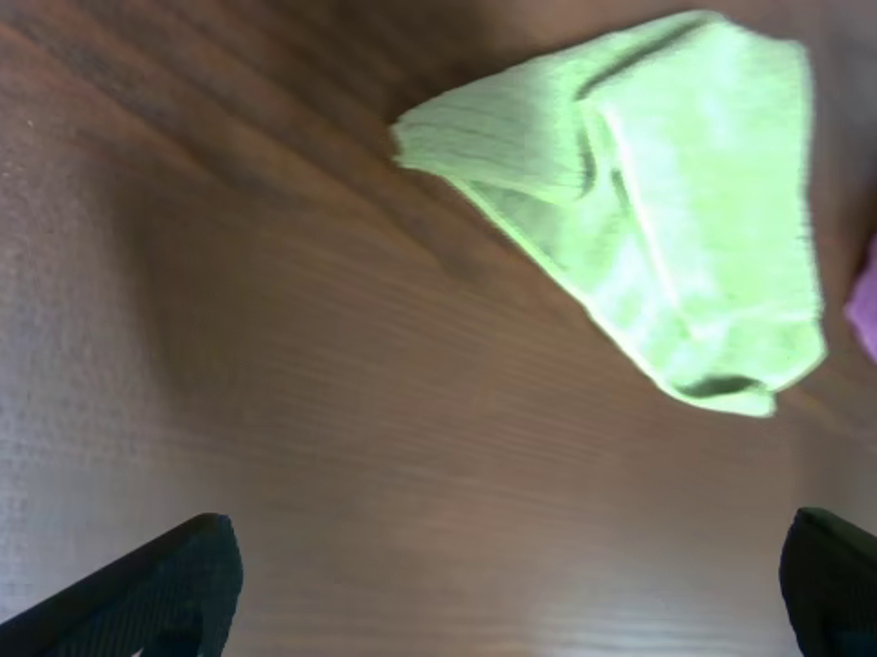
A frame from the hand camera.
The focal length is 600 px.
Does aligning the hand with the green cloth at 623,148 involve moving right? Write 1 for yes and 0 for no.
1
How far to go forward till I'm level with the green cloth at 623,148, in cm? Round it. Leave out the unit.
19
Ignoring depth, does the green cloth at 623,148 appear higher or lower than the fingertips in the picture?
higher
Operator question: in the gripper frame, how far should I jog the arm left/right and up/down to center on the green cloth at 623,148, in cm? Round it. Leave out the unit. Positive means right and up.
5, 3
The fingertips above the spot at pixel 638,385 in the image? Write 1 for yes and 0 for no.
0
